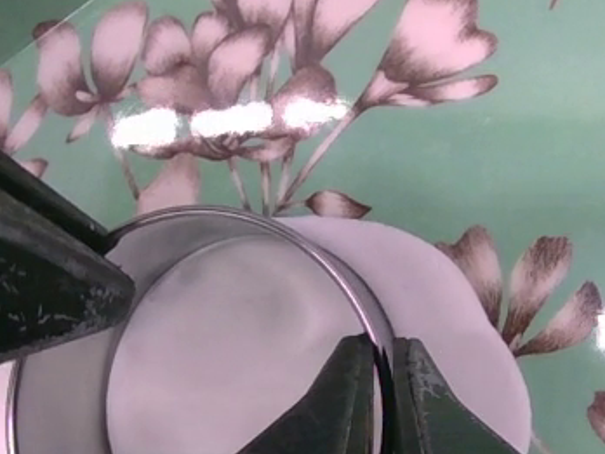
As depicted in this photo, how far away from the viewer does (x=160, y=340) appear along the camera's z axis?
184 millimetres

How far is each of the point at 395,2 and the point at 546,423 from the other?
108 mm

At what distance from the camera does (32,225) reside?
13.6 cm

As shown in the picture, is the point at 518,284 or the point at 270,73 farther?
the point at 270,73

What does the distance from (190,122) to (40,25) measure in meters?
0.054

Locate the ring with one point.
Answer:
(221, 343)

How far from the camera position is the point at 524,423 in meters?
0.159

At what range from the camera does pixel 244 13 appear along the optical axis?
0.199 meters

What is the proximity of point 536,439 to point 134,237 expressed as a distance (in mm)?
100

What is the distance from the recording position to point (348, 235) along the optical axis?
0.571 feet

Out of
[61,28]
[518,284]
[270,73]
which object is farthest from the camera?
[61,28]

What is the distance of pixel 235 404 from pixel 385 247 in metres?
0.050

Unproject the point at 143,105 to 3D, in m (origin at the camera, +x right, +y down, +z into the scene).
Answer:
(-0.041, -0.032, 0.204)

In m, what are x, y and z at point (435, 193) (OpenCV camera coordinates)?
(0.032, -0.008, 0.179)

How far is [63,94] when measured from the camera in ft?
0.693

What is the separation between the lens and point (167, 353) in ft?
0.600

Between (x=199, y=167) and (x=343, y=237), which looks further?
(x=199, y=167)

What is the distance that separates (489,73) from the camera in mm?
178
